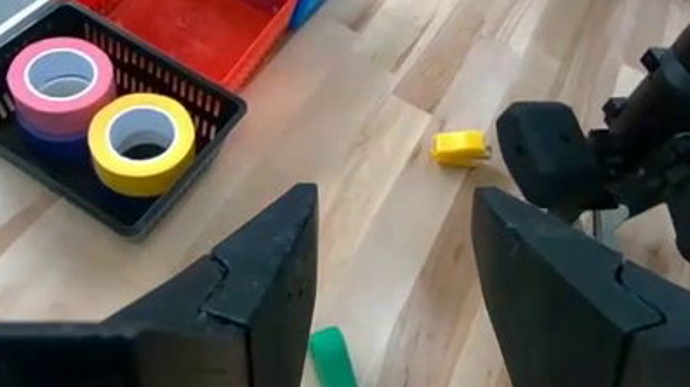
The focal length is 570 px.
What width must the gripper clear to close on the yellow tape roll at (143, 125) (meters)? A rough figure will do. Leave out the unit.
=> 0.06
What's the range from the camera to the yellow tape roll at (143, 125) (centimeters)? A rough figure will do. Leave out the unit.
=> 35
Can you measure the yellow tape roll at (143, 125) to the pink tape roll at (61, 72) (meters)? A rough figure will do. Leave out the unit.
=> 0.07
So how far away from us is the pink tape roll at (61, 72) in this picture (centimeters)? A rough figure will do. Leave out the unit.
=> 37
